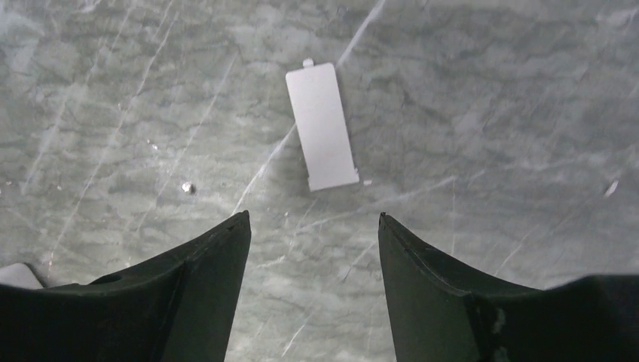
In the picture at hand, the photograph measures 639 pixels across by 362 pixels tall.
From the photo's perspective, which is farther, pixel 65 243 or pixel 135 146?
pixel 65 243

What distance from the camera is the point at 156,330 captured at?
6.9 centimetres

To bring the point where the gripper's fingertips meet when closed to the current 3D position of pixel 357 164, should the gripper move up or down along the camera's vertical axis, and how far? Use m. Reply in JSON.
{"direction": "up", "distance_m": 0.027}

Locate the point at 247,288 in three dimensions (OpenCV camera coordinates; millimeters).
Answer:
(-48, 67, 201)

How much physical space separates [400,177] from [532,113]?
72 millimetres

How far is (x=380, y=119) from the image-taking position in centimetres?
16.5

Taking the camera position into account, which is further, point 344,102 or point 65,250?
point 65,250

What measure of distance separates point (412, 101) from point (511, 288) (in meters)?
0.11

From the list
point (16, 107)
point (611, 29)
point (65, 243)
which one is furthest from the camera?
point (65, 243)

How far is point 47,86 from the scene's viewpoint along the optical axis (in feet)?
0.54

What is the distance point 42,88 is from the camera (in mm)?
166

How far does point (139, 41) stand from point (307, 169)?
10.3 cm

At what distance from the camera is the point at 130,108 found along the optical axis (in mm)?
168

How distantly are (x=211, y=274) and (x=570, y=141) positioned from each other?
0.18 meters

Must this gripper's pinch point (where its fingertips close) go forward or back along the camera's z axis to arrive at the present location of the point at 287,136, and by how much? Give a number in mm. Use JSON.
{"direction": "forward", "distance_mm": 20}

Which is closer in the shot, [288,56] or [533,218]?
[288,56]

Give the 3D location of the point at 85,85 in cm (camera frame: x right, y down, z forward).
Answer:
(-12.2, -4.8, 16.5)

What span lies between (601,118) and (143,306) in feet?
0.67

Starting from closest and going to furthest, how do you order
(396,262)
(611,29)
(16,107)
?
(396,262)
(611,29)
(16,107)

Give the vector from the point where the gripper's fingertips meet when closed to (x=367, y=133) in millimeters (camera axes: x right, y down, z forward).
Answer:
(27, -42, 18)

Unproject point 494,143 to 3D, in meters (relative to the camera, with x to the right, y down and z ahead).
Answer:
(0.087, -0.018, 0.166)

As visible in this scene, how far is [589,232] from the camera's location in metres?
0.18

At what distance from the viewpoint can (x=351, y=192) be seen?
6.99 inches

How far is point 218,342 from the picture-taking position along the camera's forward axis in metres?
0.11

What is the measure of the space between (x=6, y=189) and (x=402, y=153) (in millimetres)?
224

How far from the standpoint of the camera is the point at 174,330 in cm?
7.7

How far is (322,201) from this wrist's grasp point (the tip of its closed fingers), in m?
0.03
